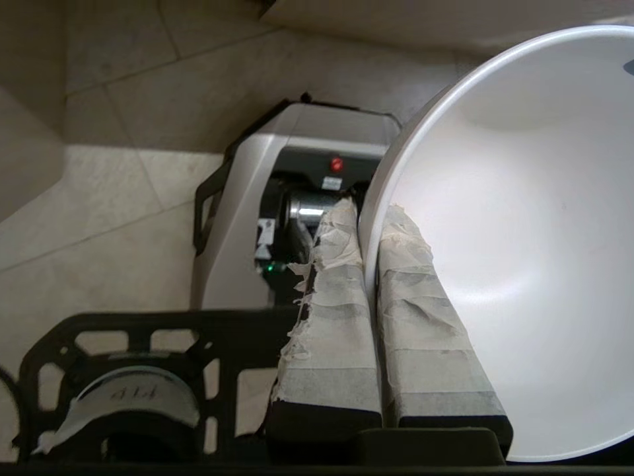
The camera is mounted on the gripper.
- Quick one: depth of the point at (292, 209)? Answer in centimeters. Tell me briefly.
- I'd estimate 103.0 cm.
- Quick check: how far is the point at (121, 250) from the point at (284, 90)? Answer in centimeters. Tell me briefly.
- I get 61.5 cm.
- What's the depth of the point at (253, 43) in this frame? Answer in centimeters. Tell me briefly.
- The camera is 109.7 cm from the point at (253, 43).
- From this vantage point, how far off is the point at (393, 79)? Answer in centimeters. Tell me briefly.
- The point at (393, 79) sits about 122.0 cm away.
- How far is the point at (253, 43) away from the point at (183, 78)? Answer in centimeters. Tell me briefly.
- Approximately 19.7 cm.
- Calculate the distance from the point at (393, 79) to the point at (205, 65). Answer in centimeters. Tell me briefly.
- Around 51.6 cm, point to point.
- How far is the point at (121, 250) from me, looking through this camera? Answer in centimeters. Tell me briefly.
- About 117.1 cm.
- Compute the depth of the point at (205, 65) in camera coordinates. Answer in centimeters. Tell me briefly.
- The depth is 108.6 cm.
